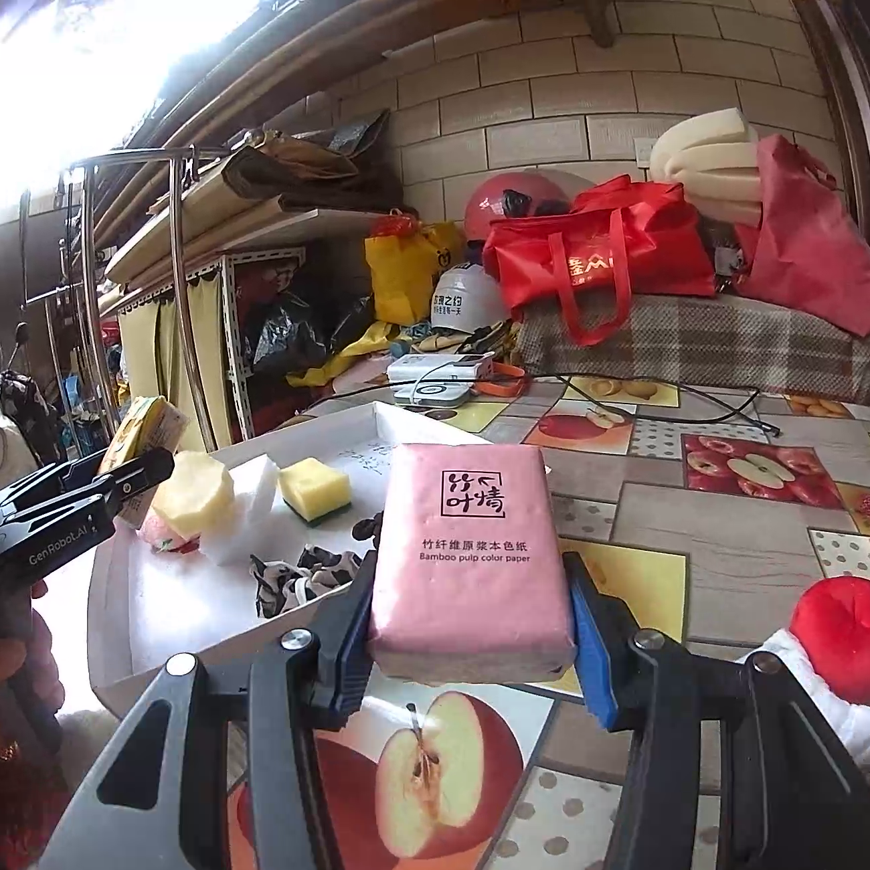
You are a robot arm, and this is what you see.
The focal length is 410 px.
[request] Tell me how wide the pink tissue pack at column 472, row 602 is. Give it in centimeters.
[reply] 4.6
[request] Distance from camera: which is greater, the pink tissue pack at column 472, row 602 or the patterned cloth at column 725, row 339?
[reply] patterned cloth
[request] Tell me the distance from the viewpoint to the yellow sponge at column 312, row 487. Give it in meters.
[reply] 0.288
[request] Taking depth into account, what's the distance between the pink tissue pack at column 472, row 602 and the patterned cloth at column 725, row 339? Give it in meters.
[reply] 0.663
